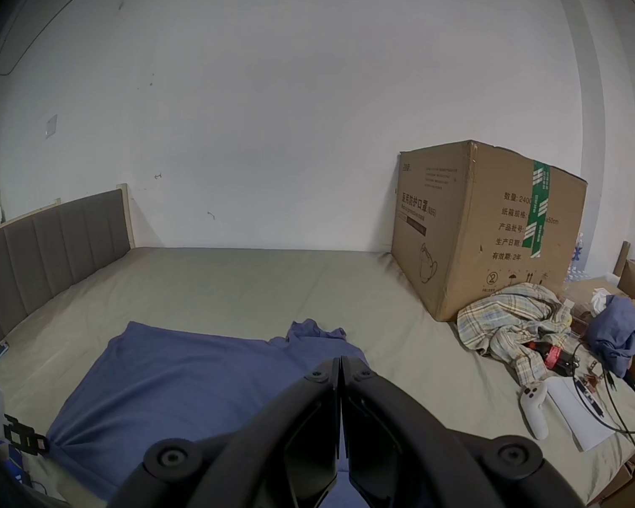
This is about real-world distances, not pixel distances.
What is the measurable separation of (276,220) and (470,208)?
2.868 feet

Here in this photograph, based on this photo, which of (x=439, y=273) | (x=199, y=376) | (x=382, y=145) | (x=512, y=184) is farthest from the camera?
(x=382, y=145)

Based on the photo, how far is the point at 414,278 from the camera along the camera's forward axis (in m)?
0.819

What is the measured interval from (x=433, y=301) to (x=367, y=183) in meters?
0.654

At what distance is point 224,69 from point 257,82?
20.4cm

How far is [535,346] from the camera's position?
40.1 cm

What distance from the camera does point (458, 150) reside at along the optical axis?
499 mm

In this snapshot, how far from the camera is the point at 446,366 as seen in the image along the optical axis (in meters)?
0.436

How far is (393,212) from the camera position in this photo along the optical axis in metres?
1.121

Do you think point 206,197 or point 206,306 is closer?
point 206,306

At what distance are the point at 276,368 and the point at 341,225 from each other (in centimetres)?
81.7

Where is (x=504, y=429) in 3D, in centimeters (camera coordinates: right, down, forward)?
(32.1, 31.8, 25.7)

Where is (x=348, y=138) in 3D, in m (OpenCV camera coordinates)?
(0.130, -0.530, 1.009)

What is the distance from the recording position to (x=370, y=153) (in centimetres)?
102.8

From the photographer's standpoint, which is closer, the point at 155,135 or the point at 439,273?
the point at 439,273

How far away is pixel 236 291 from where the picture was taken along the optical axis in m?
0.758

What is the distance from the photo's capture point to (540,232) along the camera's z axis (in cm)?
48.7

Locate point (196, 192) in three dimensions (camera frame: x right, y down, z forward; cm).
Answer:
(-63.2, -31.2, 112.0)

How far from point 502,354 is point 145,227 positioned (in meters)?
1.683

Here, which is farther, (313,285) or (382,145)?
(382,145)

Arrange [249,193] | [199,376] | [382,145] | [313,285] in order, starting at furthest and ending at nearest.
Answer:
1. [249,193]
2. [382,145]
3. [313,285]
4. [199,376]

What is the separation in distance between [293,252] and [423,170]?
0.680m

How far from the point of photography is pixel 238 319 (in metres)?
0.616
